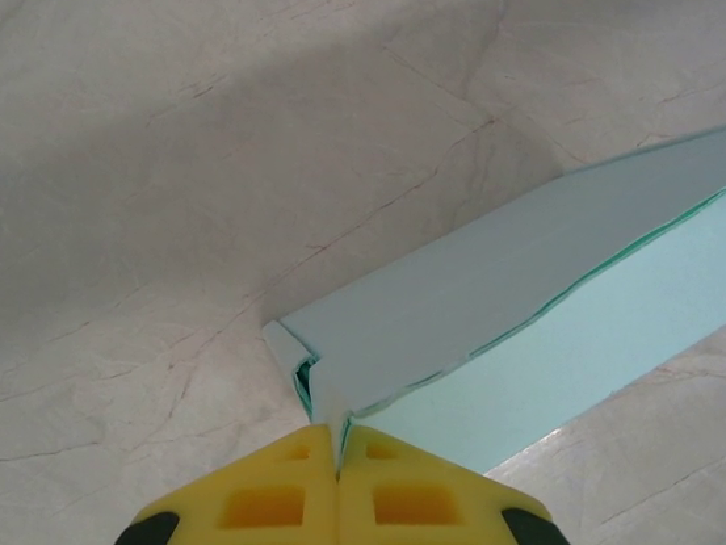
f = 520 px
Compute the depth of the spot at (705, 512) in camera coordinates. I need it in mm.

Around 249 mm

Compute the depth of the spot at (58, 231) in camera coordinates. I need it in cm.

Around 18.9 cm

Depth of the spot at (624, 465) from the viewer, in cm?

Around 24.1 cm

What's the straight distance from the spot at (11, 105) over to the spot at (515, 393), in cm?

Around 20.5 cm

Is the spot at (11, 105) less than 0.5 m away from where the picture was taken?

Yes

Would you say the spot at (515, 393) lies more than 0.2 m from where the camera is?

No

